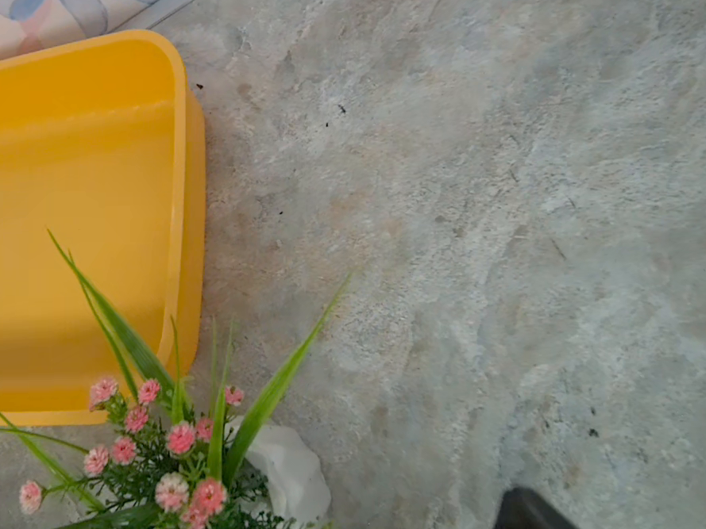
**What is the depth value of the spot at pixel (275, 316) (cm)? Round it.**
roughly 37 cm

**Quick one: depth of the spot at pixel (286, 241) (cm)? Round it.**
roughly 38 cm

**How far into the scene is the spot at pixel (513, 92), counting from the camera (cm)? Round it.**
roughly 37 cm

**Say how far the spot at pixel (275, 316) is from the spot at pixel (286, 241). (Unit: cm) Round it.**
roughly 5 cm

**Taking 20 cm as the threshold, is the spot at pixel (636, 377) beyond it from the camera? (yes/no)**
yes

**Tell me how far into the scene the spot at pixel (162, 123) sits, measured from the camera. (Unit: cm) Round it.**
roughly 41 cm

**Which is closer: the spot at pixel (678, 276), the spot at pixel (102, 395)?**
the spot at pixel (102, 395)

